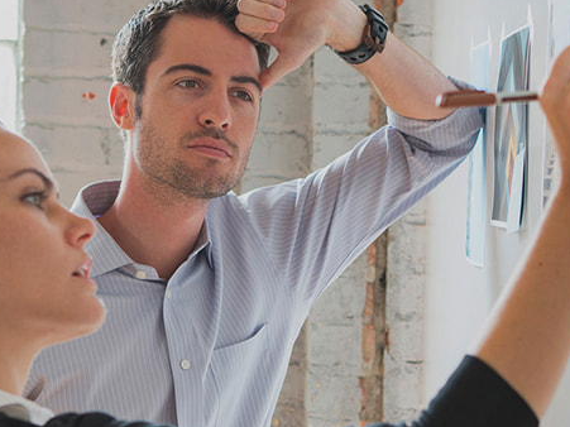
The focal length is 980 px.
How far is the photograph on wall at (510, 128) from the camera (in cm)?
126.0
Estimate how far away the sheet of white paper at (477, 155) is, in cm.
152.5
